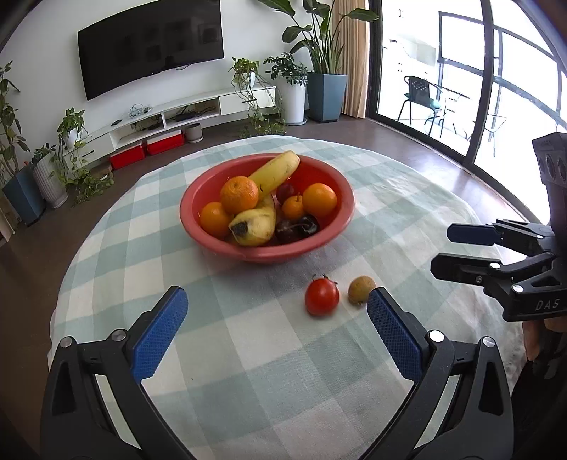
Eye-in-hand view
Estimate, in the real 3D scene, the distance from the checked bench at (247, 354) to the tomato at (321, 295). Report lengths in millimeters.
Answer:
81
Measure the width of the tomato from the image. Report lengths in millimeters.
Answer:
31
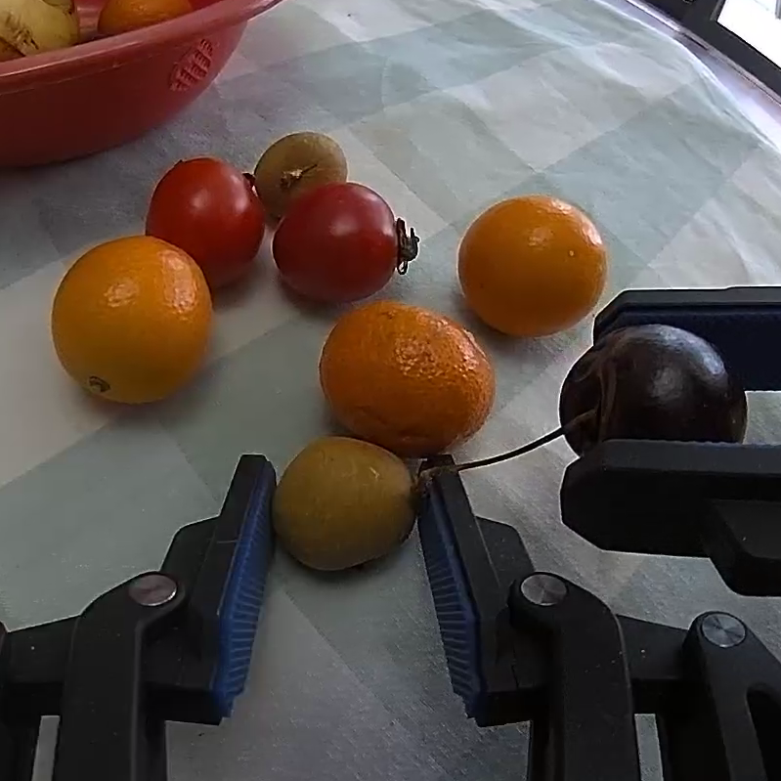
Estimate, in the real 3D scene, the distance from the red plastic perforated basin at (47, 108) to the small orange citrus at (143, 9). Report lengths in millimeters.
Answer:
84
Measure the width of the small brownish-green round fruit from the image. Report lengths in millimeters.
Answer:
27
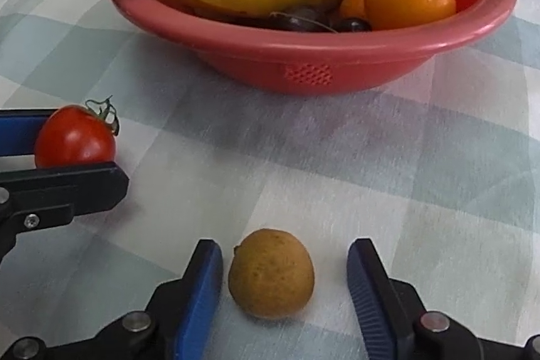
Measure the width of the small brown round fruit from the image. Report lengths in millimeters.
Answer:
25
